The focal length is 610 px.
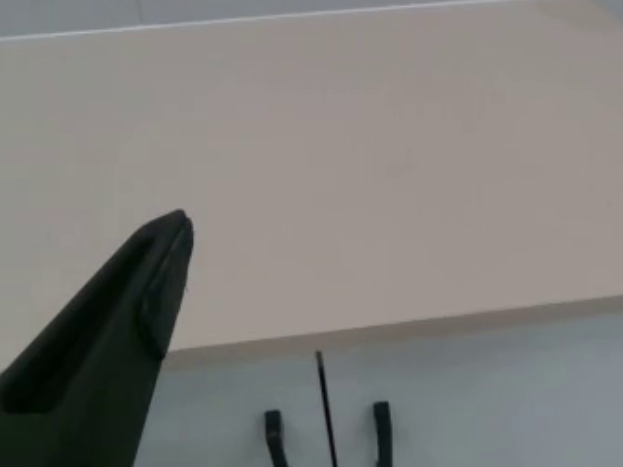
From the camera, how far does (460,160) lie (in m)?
0.465

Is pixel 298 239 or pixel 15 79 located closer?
pixel 298 239

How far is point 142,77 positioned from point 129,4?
26.0cm

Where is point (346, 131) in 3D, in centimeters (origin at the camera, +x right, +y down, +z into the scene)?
(3.0, -8.5, 50.8)

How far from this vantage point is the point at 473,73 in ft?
1.861

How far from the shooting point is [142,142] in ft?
1.702

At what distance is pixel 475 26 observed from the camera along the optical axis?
2.117ft

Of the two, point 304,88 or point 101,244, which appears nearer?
point 101,244

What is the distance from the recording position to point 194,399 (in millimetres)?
425

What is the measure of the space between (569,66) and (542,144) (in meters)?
0.147

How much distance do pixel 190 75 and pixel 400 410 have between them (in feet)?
1.219

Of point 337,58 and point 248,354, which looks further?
point 337,58

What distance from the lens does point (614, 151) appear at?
46.2cm

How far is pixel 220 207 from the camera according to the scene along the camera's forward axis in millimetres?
447

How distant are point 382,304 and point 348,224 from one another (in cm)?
7.3

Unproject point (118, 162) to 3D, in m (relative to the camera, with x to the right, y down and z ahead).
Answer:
(-0.151, -0.055, 0.498)

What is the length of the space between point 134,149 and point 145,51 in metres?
0.187

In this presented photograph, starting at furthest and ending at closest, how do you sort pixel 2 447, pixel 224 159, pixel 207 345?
pixel 224 159, pixel 207 345, pixel 2 447

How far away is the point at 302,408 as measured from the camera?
432 millimetres

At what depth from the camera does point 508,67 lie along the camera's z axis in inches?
22.55

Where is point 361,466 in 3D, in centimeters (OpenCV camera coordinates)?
(4.0, 18.7, 48.2)

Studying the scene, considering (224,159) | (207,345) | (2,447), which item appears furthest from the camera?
(224,159)

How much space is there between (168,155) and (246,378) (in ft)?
0.644
